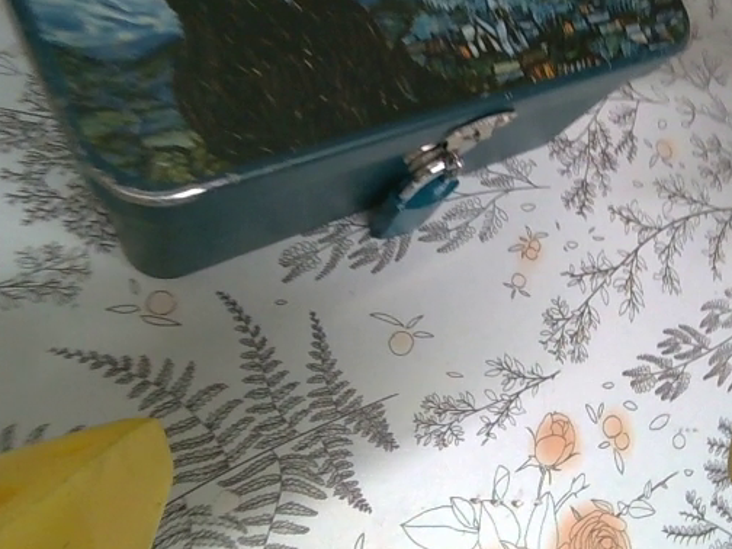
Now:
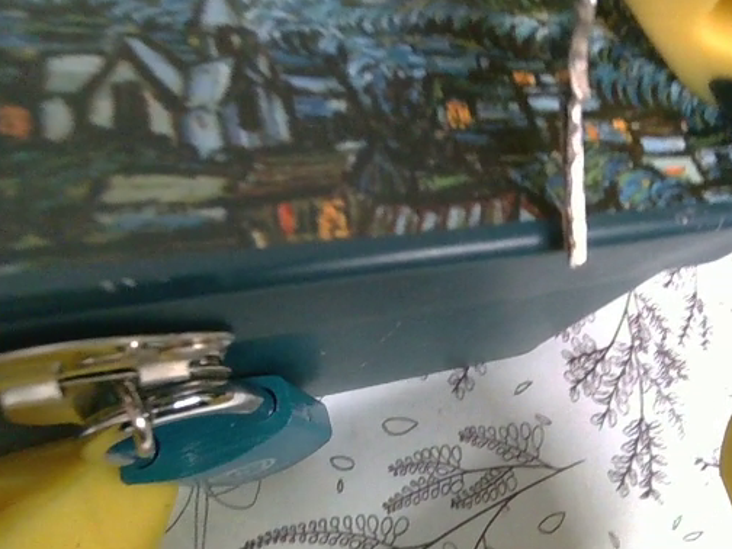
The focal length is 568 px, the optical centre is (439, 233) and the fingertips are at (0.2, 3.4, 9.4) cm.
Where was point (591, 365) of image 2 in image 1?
[563, 146]
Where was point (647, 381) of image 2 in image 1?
[591, 163]
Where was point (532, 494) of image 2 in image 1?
[521, 192]
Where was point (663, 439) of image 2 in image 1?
[594, 192]
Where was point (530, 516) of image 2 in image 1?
[518, 201]
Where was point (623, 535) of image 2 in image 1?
[563, 225]
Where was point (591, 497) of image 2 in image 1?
[550, 204]
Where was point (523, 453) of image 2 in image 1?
[520, 174]
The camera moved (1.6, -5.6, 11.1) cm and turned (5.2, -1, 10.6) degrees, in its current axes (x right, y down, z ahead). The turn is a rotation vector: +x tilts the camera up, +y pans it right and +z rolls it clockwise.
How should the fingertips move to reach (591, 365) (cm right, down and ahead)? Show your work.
Same point in image 1: (563, 146)
Lens distortion: small
Corrected for the turn = (563, 146) rotated by (-5.2, 1, -10.6) degrees = (559, 176)
Parallax in y = 176 - 365 = -189 px
Pixels from centre = 176 - 233 = -57 px
Depth = (focal length * move down - pixels from centre * move ahead) / parallax = (568 * (-5.6) - (-57) * 11.1) / (-189) = (-3180.8 - (-632.7)) / (-189) = -2548.1 / (-189) = 13.5 cm
Right of the camera = (x - centre x) * depth / focal length = (591 - 439) * 13.5 / 568 = 3.6 cm
Down from the camera = (y - centre y) * depth / focal length = (365 - 233) * 13.5 / 568 = 3.1 cm
From the fingertips = (right, down, depth) - fingertips = (3.6, 3.1, 13.5) - (0.2, 3.4, 9.4) = (3.4, -0.3, 4.1) cm
If I closed now, would that point be between the fingertips? no
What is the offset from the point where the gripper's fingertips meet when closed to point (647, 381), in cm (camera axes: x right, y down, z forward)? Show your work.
Same point in image 1: (591, 163)
Lens distortion: small
Corrected for the turn = (591, 163) rotated by (-5.2, 1, -10.6) degrees = (589, 187)
Parallax in y = 187 - 381 = -194 px
Pixels from centre = 187 - 233 = -46 px
Depth = (focal length * move down - pixels from centre * move ahead) / parallax = (568 * (-5.6) - (-46) * 11.1) / (-194) = (-3180.8 - (-510.6)) / (-194) = -2670.2 / (-194) = 13.8 cm
Right of the camera = (x - centre x) * depth / focal length = (647 - 439) * 13.8 / 568 = 5.1 cm
Down from the camera = (y - centre y) * depth / focal length = (381 - 233) * 13.8 / 568 = 3.6 cm
From the fingertips = (right, down, depth) - fingertips = (5.1, 3.6, 13.8) - (0.2, 3.4, 9.4) = (4.9, 0.2, 4.4) cm
If I closed now, would that point be between the fingertips? no
